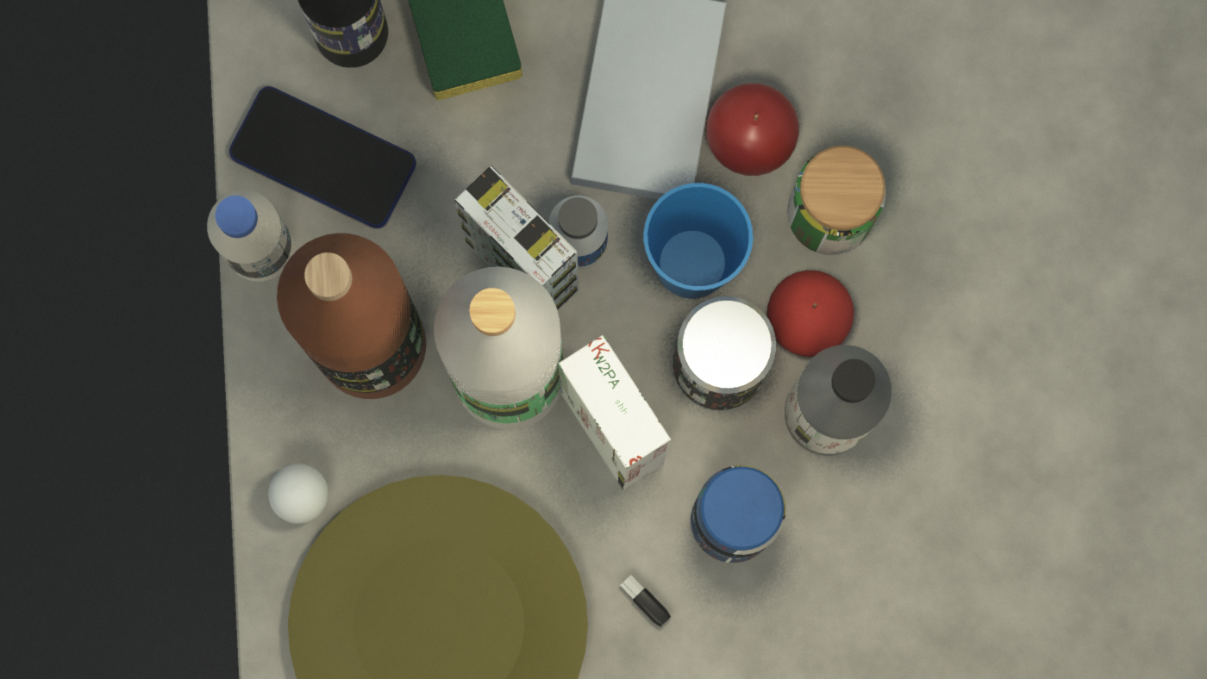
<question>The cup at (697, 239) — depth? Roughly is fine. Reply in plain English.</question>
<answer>Roughly 6 feet.</answer>
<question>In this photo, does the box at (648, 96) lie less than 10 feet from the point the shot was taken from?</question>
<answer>yes</answer>
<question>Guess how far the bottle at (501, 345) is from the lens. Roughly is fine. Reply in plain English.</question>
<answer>Depth: 5 feet.</answer>
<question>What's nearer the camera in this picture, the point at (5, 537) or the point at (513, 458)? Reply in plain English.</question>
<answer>The point at (513, 458) is in front.</answer>
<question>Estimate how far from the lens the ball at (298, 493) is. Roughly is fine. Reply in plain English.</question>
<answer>Somewhere near 6 feet.</answer>
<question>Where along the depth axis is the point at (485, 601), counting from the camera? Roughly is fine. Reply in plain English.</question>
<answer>The depth is 6 feet.</answer>
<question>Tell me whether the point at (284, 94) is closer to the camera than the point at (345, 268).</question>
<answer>no</answer>
